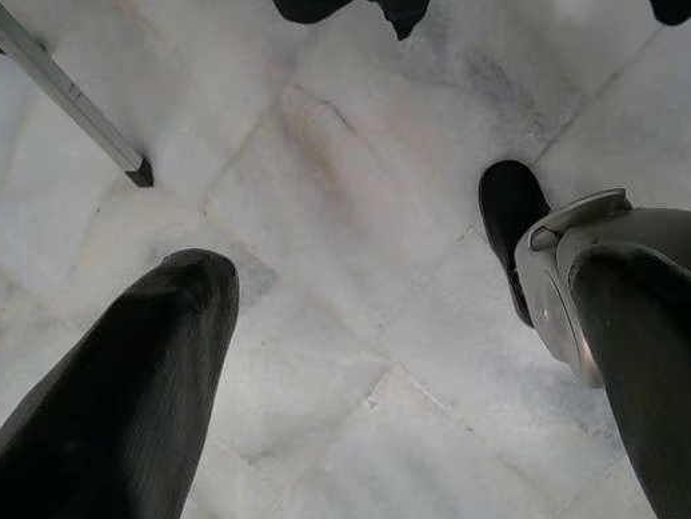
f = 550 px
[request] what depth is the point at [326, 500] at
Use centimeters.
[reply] 72.8cm
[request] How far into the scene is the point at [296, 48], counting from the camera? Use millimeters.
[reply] 621mm
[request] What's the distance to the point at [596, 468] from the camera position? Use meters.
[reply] 0.637m
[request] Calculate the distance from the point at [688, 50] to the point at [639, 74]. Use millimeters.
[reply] 52mm
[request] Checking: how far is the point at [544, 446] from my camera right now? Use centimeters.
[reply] 64.5cm
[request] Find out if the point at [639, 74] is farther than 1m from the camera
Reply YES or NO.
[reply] NO
